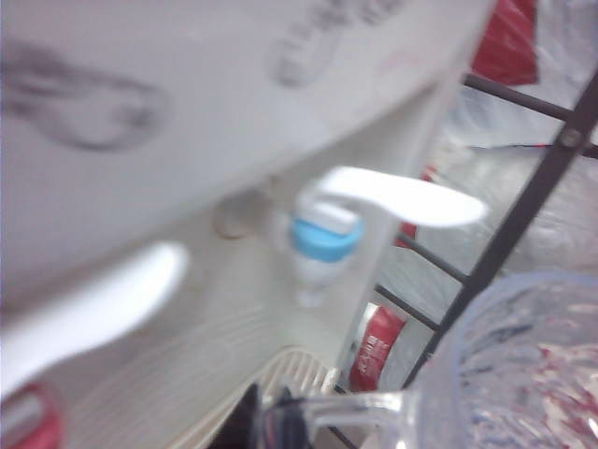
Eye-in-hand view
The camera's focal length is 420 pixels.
> How much distance separates the camera from the ribbed drip grille located at (300, 369)?
314 mm
> The mug located at (529, 373) and the spot at pixel (414, 181): distance?
66 mm
> Estimate the camera's range to the mug located at (529, 373).
126 mm
> In three-dimensional space, how far apart are the red-ringed tap located at (23, 421) and the ribbed drip grille located at (300, 369)?
249 mm
> Give the depth of the spot at pixel (410, 21) relative to the camera.
116 mm
> When you look at this photo, can you tell me which of the two, the red-ringed tap located at (23, 421) or the spot at pixel (202, 291), is positioned farther away from the camera that took it?
the spot at pixel (202, 291)
> Does the camera see the spot at pixel (149, 272) at a greater distance than the spot at pixel (177, 373)? True or false?
false
> Quick one: depth of the spot at pixel (328, 189)?
131 mm
